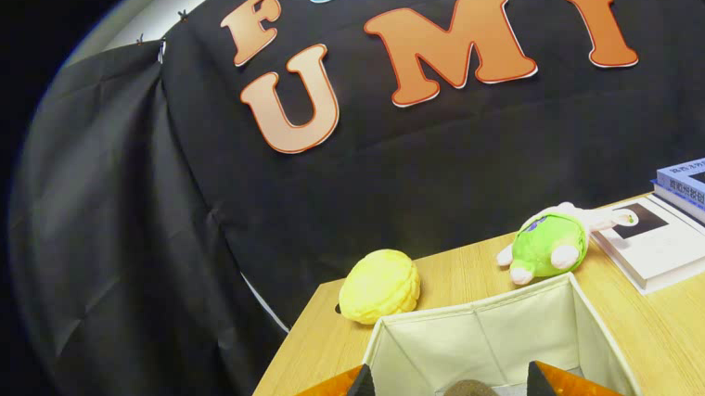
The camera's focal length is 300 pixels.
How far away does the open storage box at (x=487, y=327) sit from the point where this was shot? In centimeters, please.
22.9 cm
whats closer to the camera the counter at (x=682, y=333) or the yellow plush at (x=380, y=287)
the counter
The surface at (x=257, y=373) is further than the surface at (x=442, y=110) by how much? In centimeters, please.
20.9 cm
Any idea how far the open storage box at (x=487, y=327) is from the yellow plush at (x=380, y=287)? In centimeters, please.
29.7 cm
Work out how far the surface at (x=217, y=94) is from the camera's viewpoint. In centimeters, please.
87.0 cm
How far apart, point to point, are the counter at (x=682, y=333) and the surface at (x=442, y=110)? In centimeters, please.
68.8 cm
